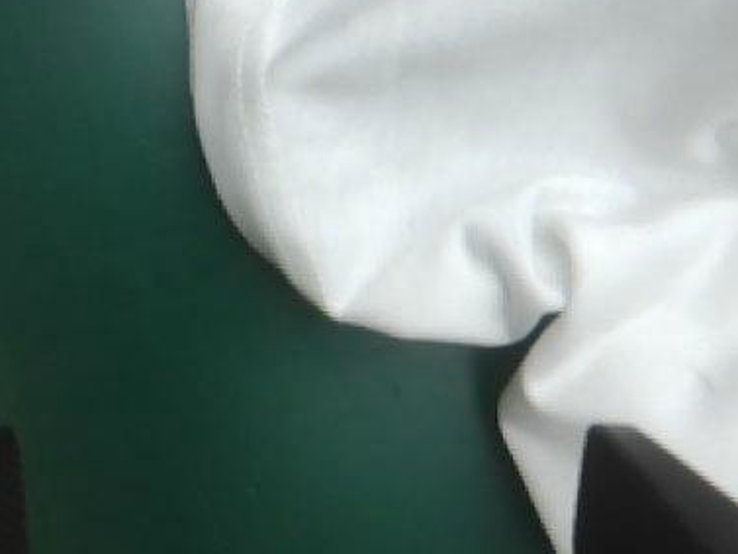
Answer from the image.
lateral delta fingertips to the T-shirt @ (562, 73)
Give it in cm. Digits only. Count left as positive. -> -5.8
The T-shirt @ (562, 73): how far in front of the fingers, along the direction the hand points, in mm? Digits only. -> 113
